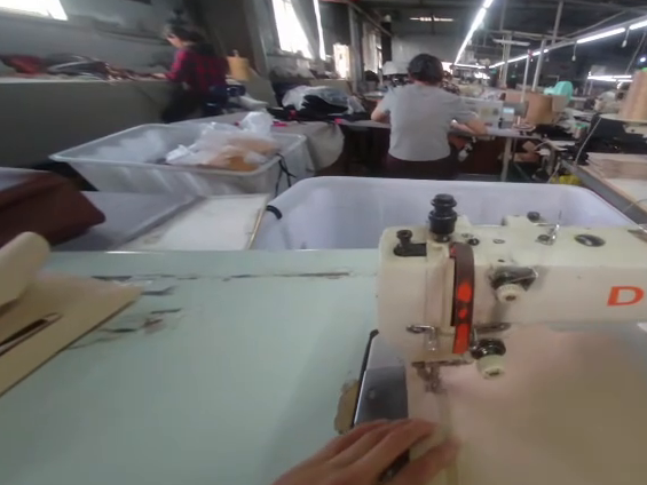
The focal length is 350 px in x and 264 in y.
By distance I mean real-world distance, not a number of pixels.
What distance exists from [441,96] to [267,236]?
1304 mm

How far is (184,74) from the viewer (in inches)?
150.24

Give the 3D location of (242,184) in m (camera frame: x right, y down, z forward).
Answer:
(-0.265, -0.291, 1.560)

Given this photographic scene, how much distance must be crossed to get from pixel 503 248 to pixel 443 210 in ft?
0.176

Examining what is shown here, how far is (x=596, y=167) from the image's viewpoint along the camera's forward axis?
3.496ft

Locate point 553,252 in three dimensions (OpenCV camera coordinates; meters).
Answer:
(0.142, 0.012, 0.202)

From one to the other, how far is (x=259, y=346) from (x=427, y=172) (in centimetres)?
168.5

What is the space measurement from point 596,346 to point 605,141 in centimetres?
131.5

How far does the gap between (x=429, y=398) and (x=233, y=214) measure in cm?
67.8

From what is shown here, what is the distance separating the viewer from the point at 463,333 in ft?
0.632

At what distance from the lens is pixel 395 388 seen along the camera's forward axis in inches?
14.15

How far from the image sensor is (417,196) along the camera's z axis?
4.139 ft

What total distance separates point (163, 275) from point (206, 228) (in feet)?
0.755

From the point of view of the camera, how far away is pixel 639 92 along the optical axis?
39.3 cm

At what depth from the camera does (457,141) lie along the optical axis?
2.083m

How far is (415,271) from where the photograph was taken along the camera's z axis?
21.9cm

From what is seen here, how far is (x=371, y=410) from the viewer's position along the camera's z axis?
34.8 cm

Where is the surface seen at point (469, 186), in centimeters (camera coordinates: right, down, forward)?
(49.8, -27.1, 124.1)
